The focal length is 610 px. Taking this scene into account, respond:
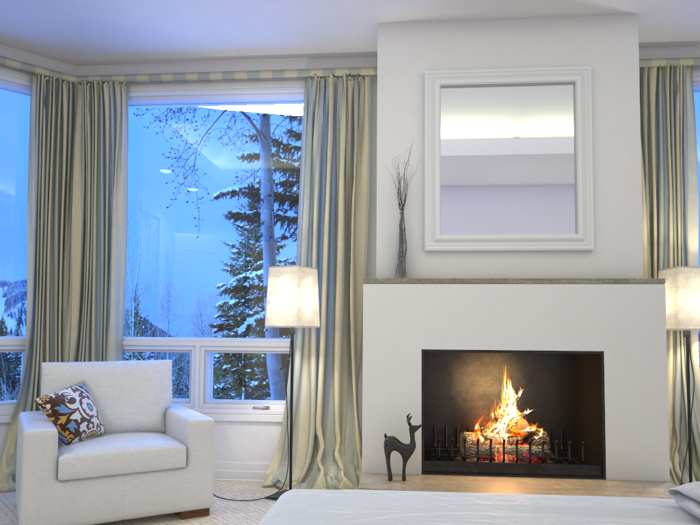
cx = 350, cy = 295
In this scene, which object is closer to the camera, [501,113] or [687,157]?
[501,113]

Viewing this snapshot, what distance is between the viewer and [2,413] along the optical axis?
340cm

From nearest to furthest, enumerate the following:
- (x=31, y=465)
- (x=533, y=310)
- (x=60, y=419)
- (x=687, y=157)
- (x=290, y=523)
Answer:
(x=290, y=523) → (x=31, y=465) → (x=60, y=419) → (x=533, y=310) → (x=687, y=157)

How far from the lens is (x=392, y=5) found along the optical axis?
3039 millimetres

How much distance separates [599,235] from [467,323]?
2.66 ft

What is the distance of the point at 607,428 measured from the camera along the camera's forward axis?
2894 mm

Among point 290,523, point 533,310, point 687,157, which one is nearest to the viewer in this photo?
point 290,523

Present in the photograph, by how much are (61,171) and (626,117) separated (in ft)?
10.5

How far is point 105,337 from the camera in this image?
3.60 meters

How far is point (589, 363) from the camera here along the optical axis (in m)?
3.12

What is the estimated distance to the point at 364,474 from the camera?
2957 mm

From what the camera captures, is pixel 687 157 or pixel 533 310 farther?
pixel 687 157

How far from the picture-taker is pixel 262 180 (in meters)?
3.69

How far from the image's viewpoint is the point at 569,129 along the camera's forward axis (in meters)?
3.08

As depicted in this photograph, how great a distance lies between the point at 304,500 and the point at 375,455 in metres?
1.74

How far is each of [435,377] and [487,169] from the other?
1.18 meters

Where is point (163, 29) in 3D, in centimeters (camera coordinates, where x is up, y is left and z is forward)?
(145, 102, 329)

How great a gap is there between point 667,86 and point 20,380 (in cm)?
403

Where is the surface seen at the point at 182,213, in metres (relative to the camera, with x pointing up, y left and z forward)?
(0.50, 1.03, 3.73)

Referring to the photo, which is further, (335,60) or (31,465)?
(335,60)

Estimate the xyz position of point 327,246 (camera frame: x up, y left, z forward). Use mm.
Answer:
(277, 127, 3454)

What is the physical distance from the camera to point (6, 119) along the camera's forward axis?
3.56m

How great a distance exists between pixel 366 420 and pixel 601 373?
1161mm
